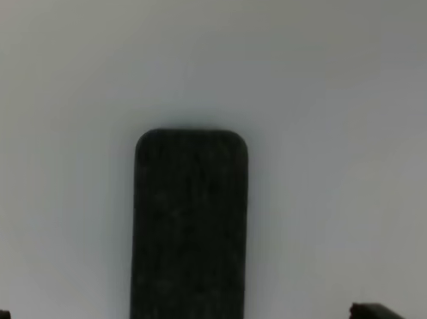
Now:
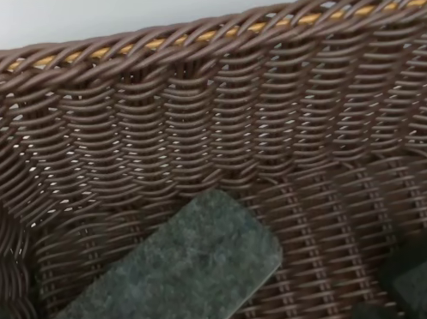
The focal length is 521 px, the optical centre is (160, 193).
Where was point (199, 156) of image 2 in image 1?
out of view
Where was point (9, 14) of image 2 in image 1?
out of view
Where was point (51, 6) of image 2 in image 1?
out of view
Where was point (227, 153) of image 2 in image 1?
out of view
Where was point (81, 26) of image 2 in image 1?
out of view
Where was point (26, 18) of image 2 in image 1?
out of view
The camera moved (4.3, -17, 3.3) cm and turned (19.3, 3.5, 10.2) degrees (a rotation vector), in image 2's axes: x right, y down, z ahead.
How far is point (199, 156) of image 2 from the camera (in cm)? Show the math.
Same point in image 1: out of view, so can't triangulate
Depth ≈ 33.0 cm
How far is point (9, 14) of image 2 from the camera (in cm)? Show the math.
Same point in image 1: out of view, so can't triangulate
Depth ≈ 33.7 cm
